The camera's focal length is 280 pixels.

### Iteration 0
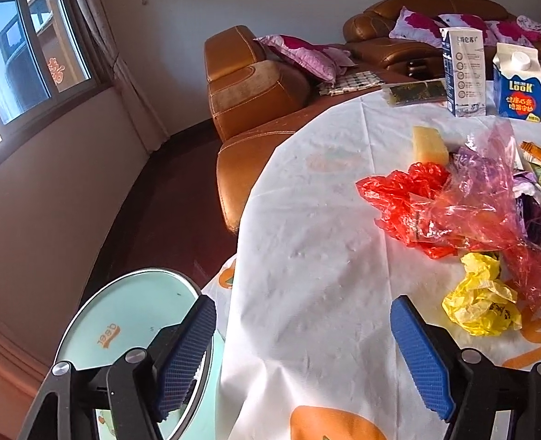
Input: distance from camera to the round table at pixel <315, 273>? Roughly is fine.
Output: Its depth is about 197 millimeters.
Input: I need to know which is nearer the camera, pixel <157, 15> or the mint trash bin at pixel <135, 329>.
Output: The mint trash bin at pixel <135, 329> is nearer.
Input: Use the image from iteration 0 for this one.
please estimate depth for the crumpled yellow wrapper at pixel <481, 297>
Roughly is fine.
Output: That's 112 millimeters.
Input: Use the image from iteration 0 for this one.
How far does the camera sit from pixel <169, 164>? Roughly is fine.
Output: It's roughly 2410 millimeters from the lens.

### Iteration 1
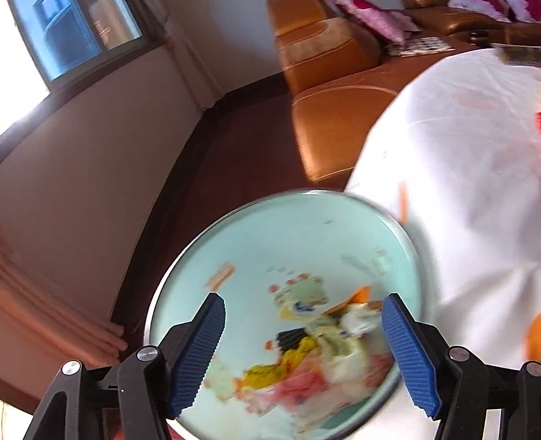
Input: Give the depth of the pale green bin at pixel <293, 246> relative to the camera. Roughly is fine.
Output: Depth: 309 millimeters.
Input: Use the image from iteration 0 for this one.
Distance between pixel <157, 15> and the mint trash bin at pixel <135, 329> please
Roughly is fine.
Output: I get 2670 millimeters.
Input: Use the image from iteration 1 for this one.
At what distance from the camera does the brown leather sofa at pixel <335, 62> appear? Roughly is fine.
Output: The depth is 1012 millimeters.

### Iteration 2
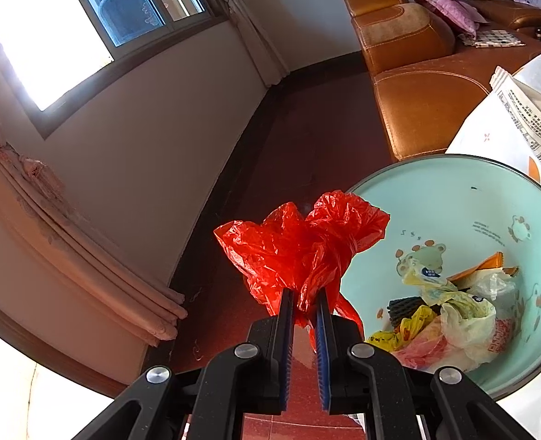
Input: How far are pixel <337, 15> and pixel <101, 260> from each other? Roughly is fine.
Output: The distance is about 2521 millimeters.
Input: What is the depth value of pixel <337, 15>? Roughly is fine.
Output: That's 1988 millimeters.
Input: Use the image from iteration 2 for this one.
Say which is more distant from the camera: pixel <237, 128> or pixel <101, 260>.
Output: Pixel <237, 128> sits farther back.
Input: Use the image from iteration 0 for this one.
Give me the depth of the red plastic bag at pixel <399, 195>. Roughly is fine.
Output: 190 millimeters or so.
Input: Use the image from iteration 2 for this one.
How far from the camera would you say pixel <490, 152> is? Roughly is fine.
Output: The camera is 354 millimeters from pixel <490, 152>.
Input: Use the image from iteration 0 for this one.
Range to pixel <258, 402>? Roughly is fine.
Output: Close to 146 millimeters.
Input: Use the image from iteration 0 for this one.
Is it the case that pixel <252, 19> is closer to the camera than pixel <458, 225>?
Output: No
